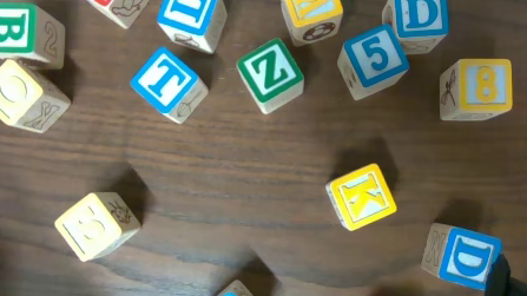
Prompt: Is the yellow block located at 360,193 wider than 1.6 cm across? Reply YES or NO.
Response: YES

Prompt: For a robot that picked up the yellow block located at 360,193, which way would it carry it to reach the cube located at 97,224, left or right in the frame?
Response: left

